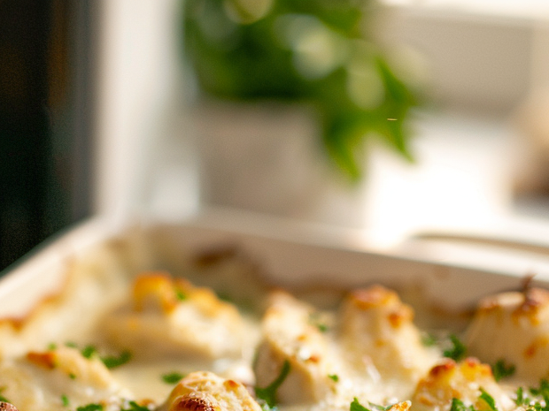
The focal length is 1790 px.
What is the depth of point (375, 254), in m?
0.78
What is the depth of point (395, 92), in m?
1.05
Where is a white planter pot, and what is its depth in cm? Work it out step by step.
Location: (270, 163)
Opposite edges: (196, 123), (361, 211)
Size in the image = sqrt((361 - 196)^2 + (211 - 123)^2) = 187 px
True size ≈ 11.0 cm
Distance from the camera = focal length * true size / size in the image = 1790 * 11.0 / 187 = 105.3 cm
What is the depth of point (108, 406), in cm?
69.5
